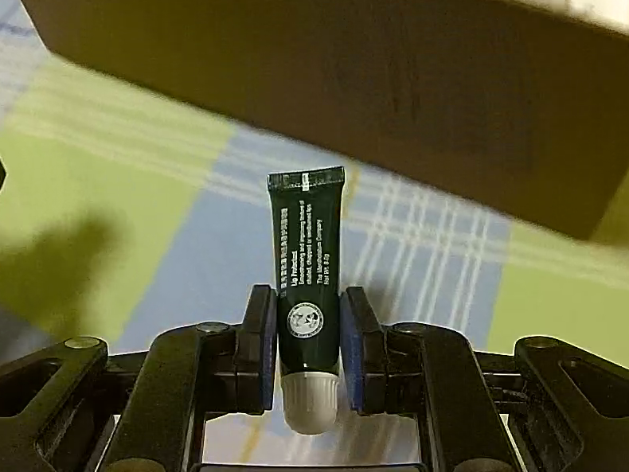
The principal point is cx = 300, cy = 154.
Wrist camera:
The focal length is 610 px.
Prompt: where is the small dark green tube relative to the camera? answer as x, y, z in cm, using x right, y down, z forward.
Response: (-0.1, 0.7, 12.2)

